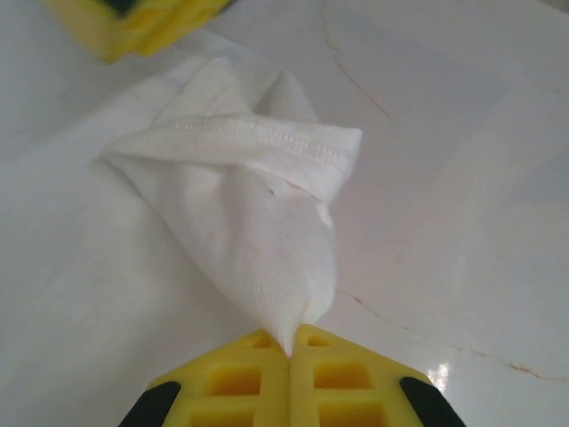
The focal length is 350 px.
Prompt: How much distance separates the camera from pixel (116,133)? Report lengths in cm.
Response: 16.8 cm

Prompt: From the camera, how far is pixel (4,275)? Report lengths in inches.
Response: 4.8 in

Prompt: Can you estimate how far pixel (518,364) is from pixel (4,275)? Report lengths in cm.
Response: 20.6 cm

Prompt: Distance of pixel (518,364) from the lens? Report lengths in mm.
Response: 149 mm

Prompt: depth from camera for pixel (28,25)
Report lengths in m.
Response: 0.200 m

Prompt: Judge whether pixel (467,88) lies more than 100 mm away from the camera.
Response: Yes

